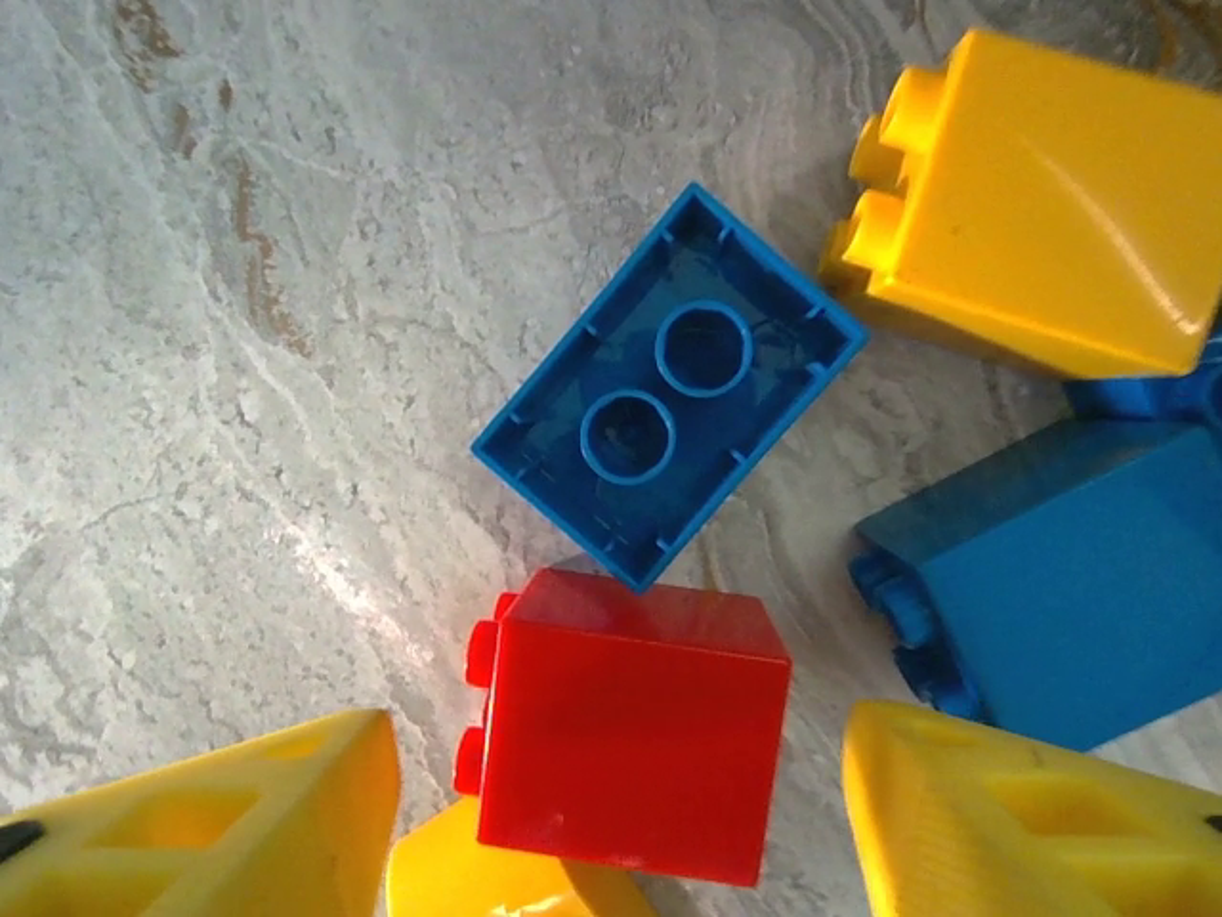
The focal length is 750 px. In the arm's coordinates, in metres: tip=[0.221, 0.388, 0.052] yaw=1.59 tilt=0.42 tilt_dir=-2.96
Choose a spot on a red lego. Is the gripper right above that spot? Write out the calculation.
Red lego: pixel (625, 746)
Where the gripper would land: (623, 731)
Gap right in the image: about 0.000 m
Gap up in the image: about -0.002 m
Image right, in the arm's axes = (cos(yaw), sin(yaw)) = (cos(1.59), sin(1.59)) = (-0.019, 1.000)
Image up, in the arm's axes = (-sin(yaw), cos(yaw)) = (-1.000, -0.019)
Move = gap right * image right + gap up * image up = 0.000 * (-0.019, 1.000) + (-0.002) * (-1.000, -0.019) = (0.002, 0.000) m
Goal = tip + move = (0.221, 0.388) + (0.002, 0.000) = (0.223, 0.388) m
Distance to move = sqrt(0.002^2 + 0.000^2) = 0.002 m
Lined up (within 0.02 m)? 0.002 < 0.02, so yes
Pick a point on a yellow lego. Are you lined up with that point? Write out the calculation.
Yellow lego: pixel (1033, 224)
Where the gripper would land: (623, 731)
Gap right in the image: about 0.050 m
Gap up in the image: about 0.063 m
Image right, in the arm's axes = (cos(yaw), sin(yaw)) = (cos(1.59), sin(1.59)) = (-0.019, 1.000)
Image up, in the arm's axes = (-sin(yaw), cos(yaw)) = (-1.000, -0.019)
Move = gap right * image right + gap up * image up = 0.050 * (-0.019, 1.000) + 0.063 * (-1.000, -0.019) = (-0.064, 0.049) m
Goal = tip + move = (0.221, 0.388) + (-0.064, 0.049) = (0.157, 0.437) m
Distance to move = sqrt((-0.064)^2 + 0.049^2) = 0.081 m
Lined up (within 0.02 m)? 0.081 >= 0.02, so no
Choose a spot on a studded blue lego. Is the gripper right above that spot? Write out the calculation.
Studded blue lego: pixel (707, 344)
Where the gripper would land: (623, 731)
Gap right in the image: about 0.012 m
Gap up in the image: about 0.051 m
Image right, in the arm's axes = (cos(yaw), sin(yaw)) = (cos(1.59), sin(1.59)) = (-0.019, 1.000)
Image up, in the arm's axes = (-sin(yaw), cos(yaw)) = (-1.000, -0.019)
Move = gap right * image right + gap up * image up = 0.012 * (-0.019, 1.000) + 0.051 * (-1.000, -0.019) = (-0.051, 0.011) m
Goal = tip + move = (0.221, 0.388) + (-0.051, 0.011) = (0.170, 0.399) m
Distance to move = sqrt((-0.051)^2 + 0.011^2) = 0.052 m
Lined up (within 0.02 m)? 0.052 >= 0.02, so no
